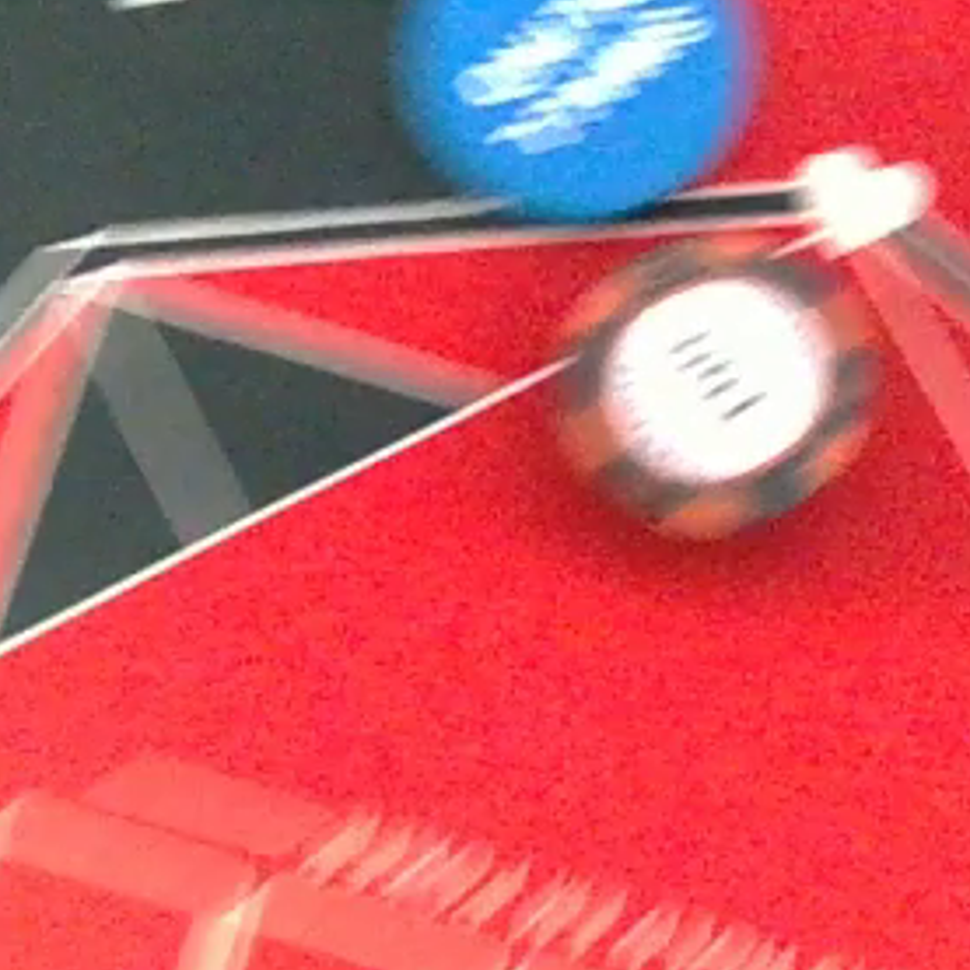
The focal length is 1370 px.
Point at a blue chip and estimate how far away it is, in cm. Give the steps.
Position in the image: (572, 57)
Endpoints: (397, 57), (758, 57)
Apparent size = 758 - 397 = 361 px
True size: about 5.4 cm
Distance from the camera = focal length * true size / apparent size = 1370 * 5.4 / 361 = 20.5 cm
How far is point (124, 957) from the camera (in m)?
0.188
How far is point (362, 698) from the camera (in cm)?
19.2
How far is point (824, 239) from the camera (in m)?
0.200
